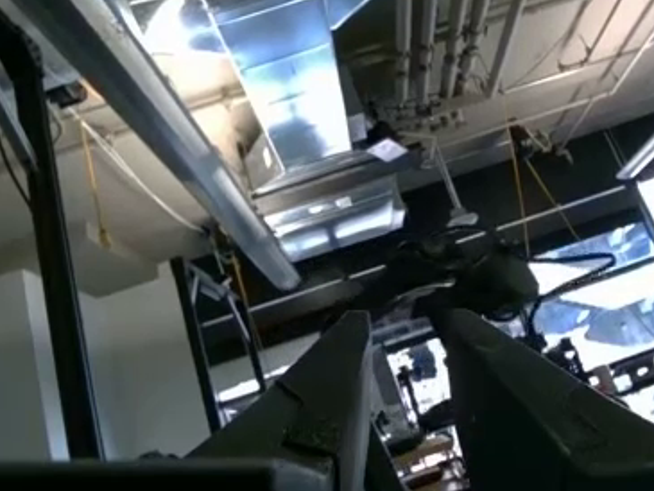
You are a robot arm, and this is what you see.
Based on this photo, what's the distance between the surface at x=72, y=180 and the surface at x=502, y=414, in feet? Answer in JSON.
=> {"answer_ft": 10.6}
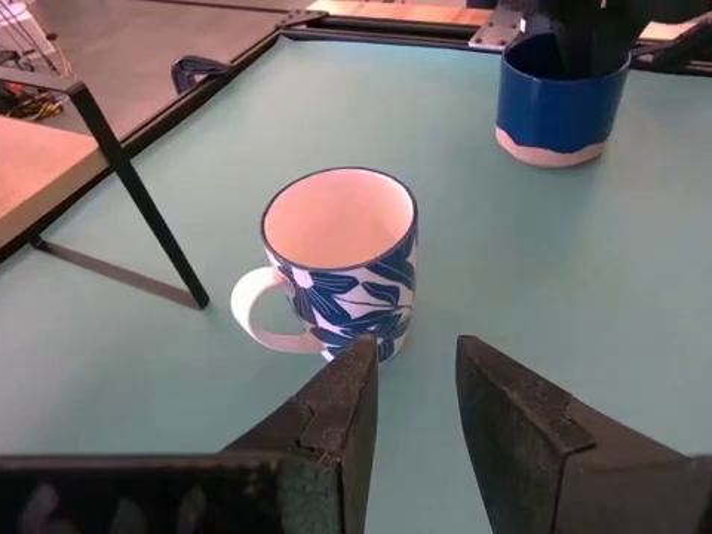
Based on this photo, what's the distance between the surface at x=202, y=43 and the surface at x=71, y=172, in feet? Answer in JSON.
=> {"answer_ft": 10.9}
